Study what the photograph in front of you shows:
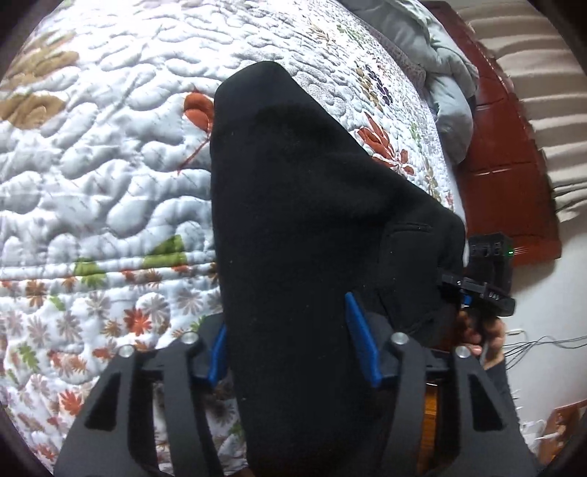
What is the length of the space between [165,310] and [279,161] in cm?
8.8

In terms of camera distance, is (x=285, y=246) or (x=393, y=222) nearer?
(x=285, y=246)

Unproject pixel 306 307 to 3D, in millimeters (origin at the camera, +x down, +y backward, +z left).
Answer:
(32, -106, -5)

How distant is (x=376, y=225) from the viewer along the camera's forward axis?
0.143m

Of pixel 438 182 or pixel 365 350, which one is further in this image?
pixel 438 182

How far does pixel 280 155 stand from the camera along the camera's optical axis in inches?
4.11

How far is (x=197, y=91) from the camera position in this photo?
101 millimetres

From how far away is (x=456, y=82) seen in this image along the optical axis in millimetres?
582

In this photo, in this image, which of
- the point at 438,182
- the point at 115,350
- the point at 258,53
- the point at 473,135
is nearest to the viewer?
the point at 115,350

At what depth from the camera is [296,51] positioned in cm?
16.7

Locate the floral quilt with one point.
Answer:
(91, 165)

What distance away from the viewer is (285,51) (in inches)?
6.15

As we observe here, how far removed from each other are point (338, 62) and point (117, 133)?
0.885 ft

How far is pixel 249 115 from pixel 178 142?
38mm

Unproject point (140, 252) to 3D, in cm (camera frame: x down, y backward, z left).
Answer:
(0.5, -8.2, 6.8)

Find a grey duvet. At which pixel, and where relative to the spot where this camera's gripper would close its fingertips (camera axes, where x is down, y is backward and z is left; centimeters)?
[447,84], offset (-61.9, -40.8, -56.7)

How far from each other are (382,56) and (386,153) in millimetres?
421

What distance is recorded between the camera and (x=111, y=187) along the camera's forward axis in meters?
0.072

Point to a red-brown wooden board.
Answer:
(506, 154)

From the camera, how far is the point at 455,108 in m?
0.533
